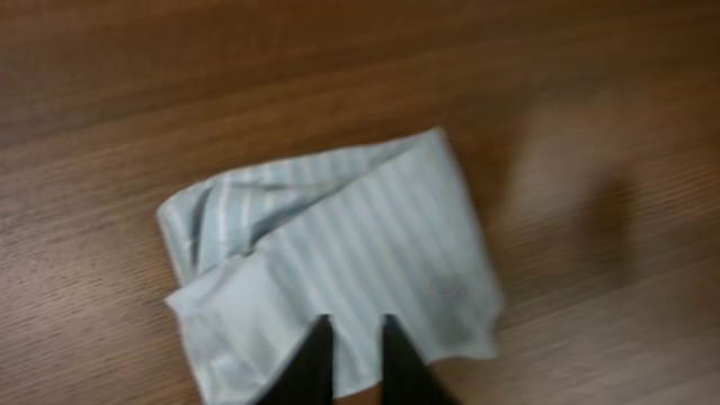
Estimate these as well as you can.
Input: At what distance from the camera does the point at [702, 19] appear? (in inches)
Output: 10 in.
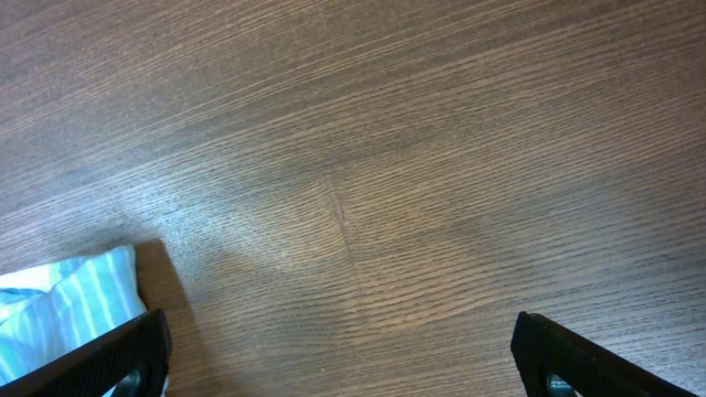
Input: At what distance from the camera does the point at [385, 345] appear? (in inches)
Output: 8 in.
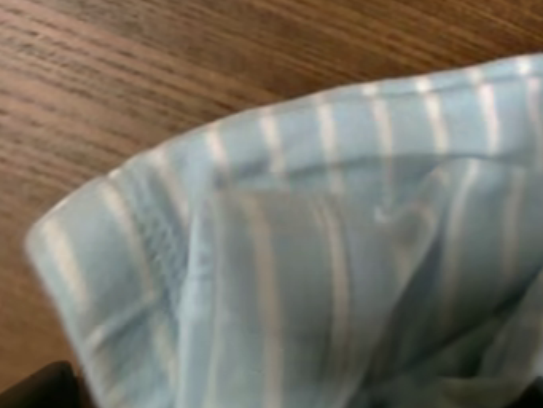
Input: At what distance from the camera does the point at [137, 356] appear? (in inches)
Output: 4 in.
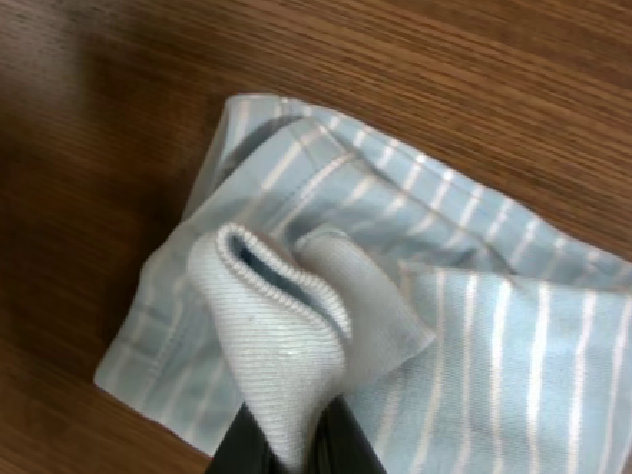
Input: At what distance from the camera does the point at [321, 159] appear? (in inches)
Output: 6 in.
